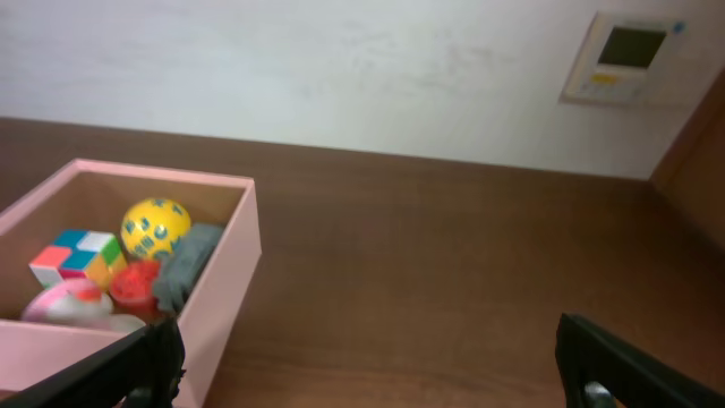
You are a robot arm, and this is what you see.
### Camera-to-point at (58, 236) range, in cm? Tell me briefly.
About 35.7 cm.

### Along the viewing direction, how far away is the point at (628, 66), in cm? Tell me briefly.
I'd say 55.4 cm.

### Where along the depth axis is the point at (271, 247), counting from the camera, in cm? Tell me briefly.
About 44.9 cm from the camera.

